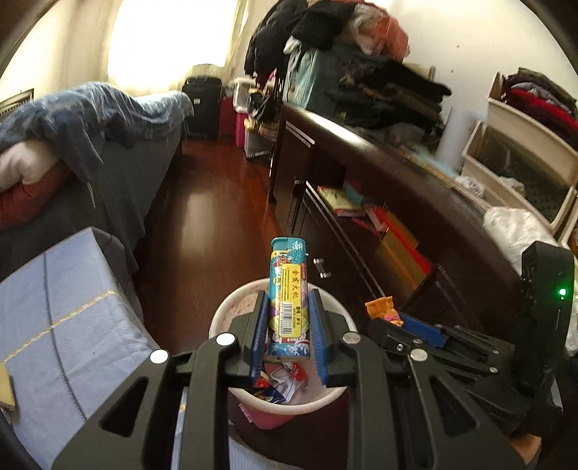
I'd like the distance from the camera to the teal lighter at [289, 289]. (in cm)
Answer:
12 centimeters
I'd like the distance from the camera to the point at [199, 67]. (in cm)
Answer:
187 centimeters
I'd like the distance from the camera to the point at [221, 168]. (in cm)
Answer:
167 centimeters
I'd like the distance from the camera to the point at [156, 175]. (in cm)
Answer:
95 centimeters
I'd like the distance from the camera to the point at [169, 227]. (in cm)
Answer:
103 centimeters
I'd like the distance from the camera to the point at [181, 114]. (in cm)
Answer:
127 centimeters
